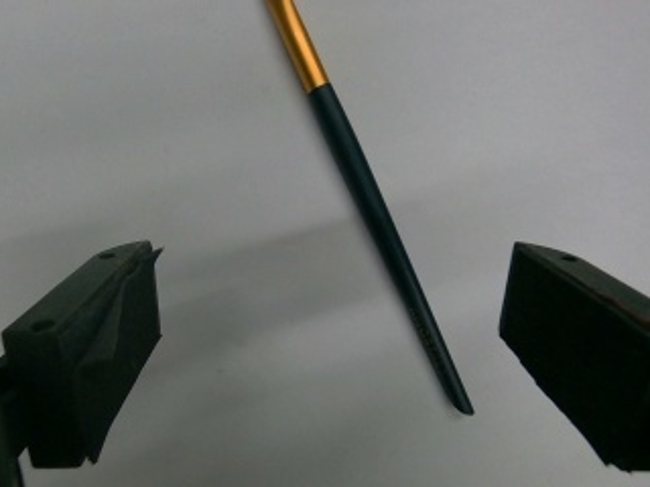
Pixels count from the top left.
Question: How far away from the viewer does the surface at (356, 404) sit?
Answer: 0.136 metres.

Question: What depth would a depth sensor at the camera report for the surface at (486, 256)?
Answer: 0.150 metres.

Question: distance from camera to the surface at (271, 360)?
Answer: 0.130 metres.

Question: I need the actual distance from the surface at (271, 360) to the surface at (191, 183), not the on-screen one.
Answer: 0.057 metres.

